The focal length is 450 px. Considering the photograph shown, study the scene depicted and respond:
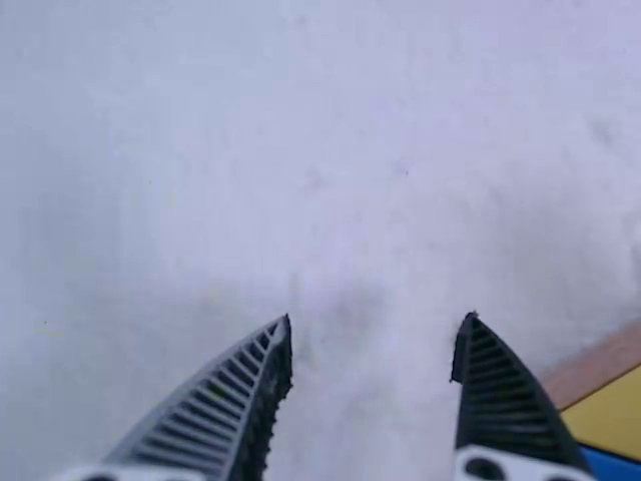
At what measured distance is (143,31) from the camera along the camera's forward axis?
0.723 feet

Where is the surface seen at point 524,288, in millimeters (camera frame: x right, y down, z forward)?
(76, 18, 171)

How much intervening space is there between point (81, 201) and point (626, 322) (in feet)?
0.729

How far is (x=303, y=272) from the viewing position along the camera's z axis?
0.181m

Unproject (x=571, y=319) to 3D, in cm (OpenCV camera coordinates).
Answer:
(9.1, 2.9, 16.5)

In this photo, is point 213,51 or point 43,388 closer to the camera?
point 43,388

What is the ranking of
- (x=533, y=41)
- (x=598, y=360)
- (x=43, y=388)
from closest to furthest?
(x=598, y=360) → (x=43, y=388) → (x=533, y=41)

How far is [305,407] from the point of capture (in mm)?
165

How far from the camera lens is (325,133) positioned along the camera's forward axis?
19.8 centimetres

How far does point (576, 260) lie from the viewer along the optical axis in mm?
172

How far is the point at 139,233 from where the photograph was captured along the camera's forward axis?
0.190 m

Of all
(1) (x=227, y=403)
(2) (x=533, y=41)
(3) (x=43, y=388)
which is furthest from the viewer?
(2) (x=533, y=41)

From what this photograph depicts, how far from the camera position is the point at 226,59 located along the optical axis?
212mm

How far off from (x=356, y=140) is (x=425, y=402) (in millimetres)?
109

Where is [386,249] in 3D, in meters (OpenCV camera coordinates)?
(0.026, 0.004, 0.182)

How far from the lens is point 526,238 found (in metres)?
0.176

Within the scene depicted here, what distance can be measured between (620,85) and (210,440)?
0.700 ft

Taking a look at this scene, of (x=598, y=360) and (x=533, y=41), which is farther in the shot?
(x=533, y=41)

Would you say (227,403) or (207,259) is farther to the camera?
(207,259)

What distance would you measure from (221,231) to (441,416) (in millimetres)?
110

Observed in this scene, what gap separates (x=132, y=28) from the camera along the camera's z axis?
222mm

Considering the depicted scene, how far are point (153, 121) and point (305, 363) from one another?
0.417 feet

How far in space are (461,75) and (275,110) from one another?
83mm
